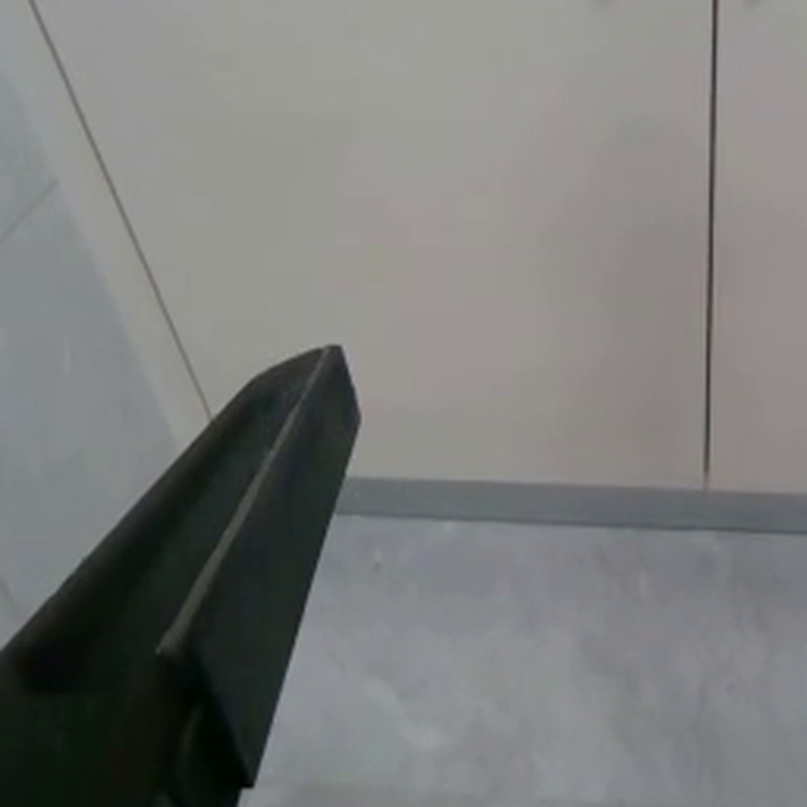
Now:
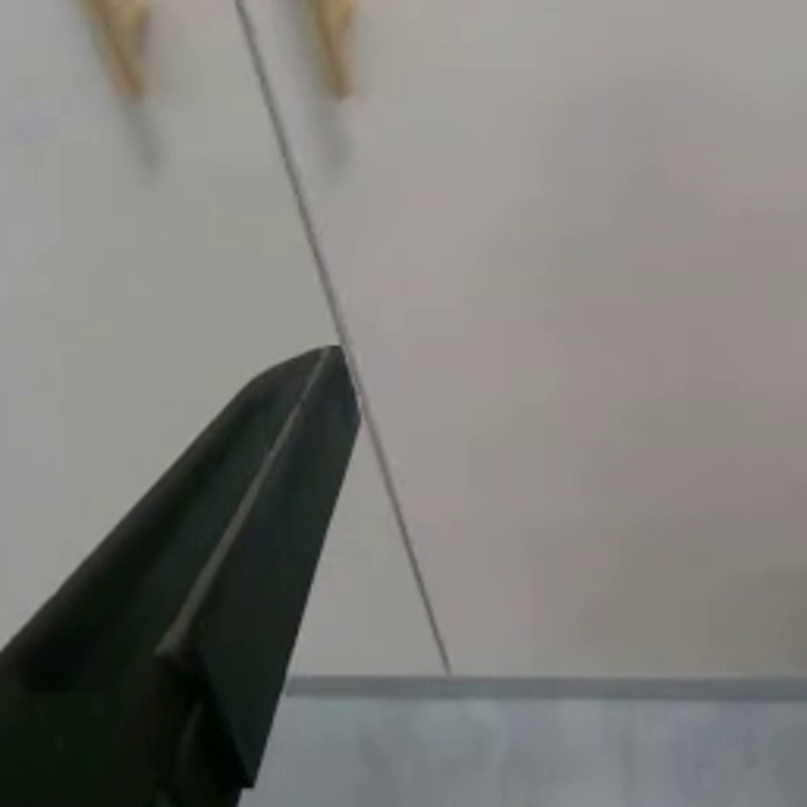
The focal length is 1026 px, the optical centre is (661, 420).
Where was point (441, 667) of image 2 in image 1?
[696, 484]
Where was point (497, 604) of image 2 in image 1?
[762, 420]
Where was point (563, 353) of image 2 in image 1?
out of view
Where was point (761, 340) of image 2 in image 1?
out of view
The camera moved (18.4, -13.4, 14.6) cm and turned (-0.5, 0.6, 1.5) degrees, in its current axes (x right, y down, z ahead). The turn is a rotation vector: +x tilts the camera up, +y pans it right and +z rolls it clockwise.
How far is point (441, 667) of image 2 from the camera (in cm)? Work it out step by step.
In image 1: (696, 484)
Lens distortion: small
Without the rotation = (696, 484) rotated by (0.5, -0.6, -1.5) degrees = (687, 474)
Shift in x = 687 − 441 = 246 px
Pixels from centre = 687 − 661 = 26 px
Depth = (focal length × move right − pixels from centre × move ahead) / shift = (1026 × 18.4 − 26 × 14.6) / 246 = (18878.4 − 379.6) / 246 = 18498.8 / 246 = 75.2 cm
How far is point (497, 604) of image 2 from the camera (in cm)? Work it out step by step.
In image 1: (762, 420)
Lens distortion: small
Without the rotation = (762, 420) rotated by (0.5, -0.6, -1.5) degrees = (751, 409)
Shift in x = 751 − 497 = 254 px
Pixels from centre = 751 − 661 = 90 px
Depth = (focal length × move right − pixels from centre × move ahead) / shift = (1026 × 18.4 − 90 × 14.6) / 254 = (18878.4 − 1314) / 254 = 17564.4 / 254 = 69.2 cm
